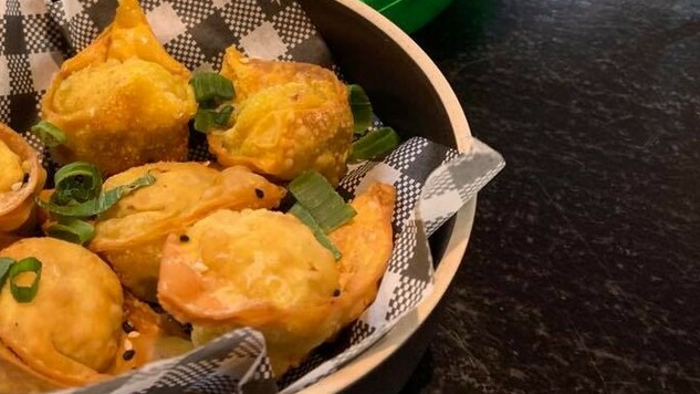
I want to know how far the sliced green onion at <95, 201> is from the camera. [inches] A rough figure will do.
17 in.

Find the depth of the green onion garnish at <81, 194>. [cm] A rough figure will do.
43 cm.

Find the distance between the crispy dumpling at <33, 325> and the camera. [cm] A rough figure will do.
39 cm.

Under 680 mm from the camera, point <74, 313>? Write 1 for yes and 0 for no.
1

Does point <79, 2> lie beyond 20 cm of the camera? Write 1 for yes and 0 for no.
1

